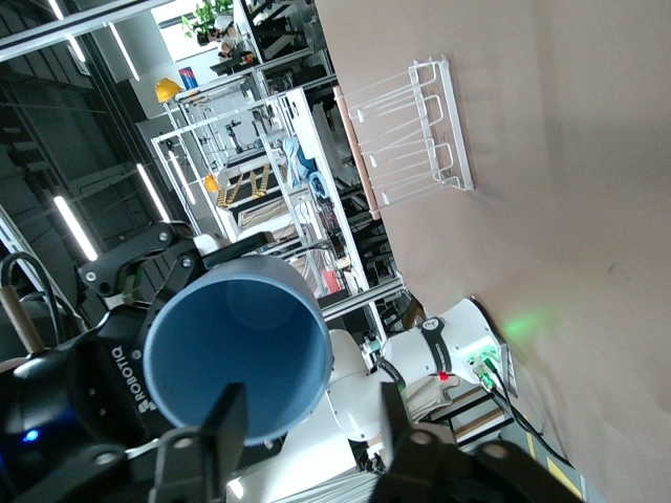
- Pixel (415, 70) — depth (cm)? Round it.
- About 77 cm.
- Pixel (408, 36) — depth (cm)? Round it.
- About 75 cm.
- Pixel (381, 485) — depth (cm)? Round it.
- About 9 cm.
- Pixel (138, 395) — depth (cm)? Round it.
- About 24 cm.
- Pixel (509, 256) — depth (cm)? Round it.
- About 71 cm.
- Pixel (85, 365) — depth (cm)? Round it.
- About 23 cm.
